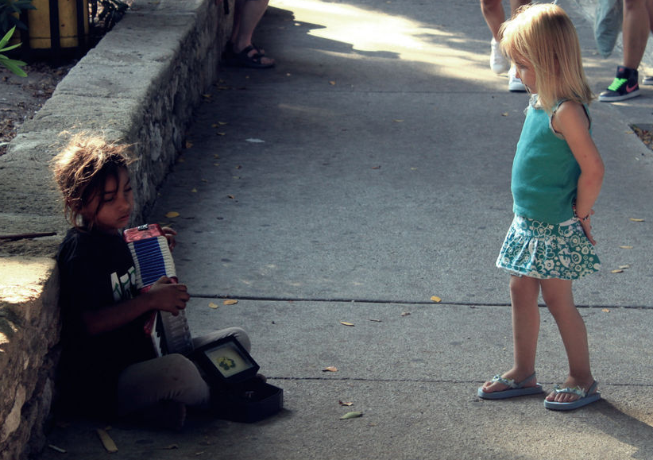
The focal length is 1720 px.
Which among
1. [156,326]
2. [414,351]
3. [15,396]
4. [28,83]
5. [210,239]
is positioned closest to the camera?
[15,396]

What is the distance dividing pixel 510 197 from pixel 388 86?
14.5 ft

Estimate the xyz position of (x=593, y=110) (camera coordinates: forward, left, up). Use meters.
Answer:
(13.47, -2.09, 0.93)

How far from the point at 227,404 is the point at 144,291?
1.64ft

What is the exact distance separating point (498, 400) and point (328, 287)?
1960 millimetres

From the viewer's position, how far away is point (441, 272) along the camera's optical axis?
857 centimetres

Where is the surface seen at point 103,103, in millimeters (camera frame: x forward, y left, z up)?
(9107, 1179, 668)

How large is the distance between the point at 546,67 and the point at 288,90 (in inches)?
332

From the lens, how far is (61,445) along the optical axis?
5592 mm

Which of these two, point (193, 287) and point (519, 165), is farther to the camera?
point (193, 287)

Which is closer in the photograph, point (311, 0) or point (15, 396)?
point (15, 396)

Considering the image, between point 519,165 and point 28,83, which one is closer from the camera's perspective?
point 519,165

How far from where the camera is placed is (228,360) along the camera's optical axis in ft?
20.3

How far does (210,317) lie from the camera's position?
7.51 m

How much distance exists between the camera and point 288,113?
13.1 m

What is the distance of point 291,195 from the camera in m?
10.3

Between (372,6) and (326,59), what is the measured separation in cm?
475

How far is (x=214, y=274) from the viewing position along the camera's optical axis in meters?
8.35

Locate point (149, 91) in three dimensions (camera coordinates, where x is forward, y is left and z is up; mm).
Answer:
(9692, 995, 778)

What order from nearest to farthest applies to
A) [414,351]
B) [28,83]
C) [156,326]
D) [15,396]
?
[15,396] → [156,326] → [414,351] → [28,83]

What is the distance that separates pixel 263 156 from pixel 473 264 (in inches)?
118

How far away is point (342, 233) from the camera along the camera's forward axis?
9.35 meters

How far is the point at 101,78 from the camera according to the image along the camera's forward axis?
10022mm
